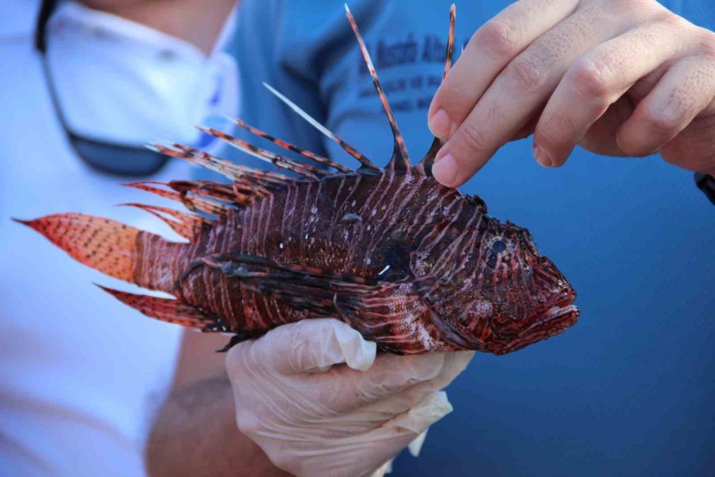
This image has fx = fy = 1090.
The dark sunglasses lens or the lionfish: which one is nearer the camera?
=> The lionfish
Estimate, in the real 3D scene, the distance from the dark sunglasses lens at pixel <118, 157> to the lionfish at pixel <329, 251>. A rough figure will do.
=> Approx. 25 centimetres
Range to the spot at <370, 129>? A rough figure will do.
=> Approx. 61 centimetres
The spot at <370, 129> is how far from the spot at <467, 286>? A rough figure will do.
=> Approx. 23 centimetres
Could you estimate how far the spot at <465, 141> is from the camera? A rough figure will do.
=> Approx. 39 centimetres
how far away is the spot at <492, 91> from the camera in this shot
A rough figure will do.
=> Approx. 39 centimetres
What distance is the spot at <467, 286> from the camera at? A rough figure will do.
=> Approx. 40 centimetres
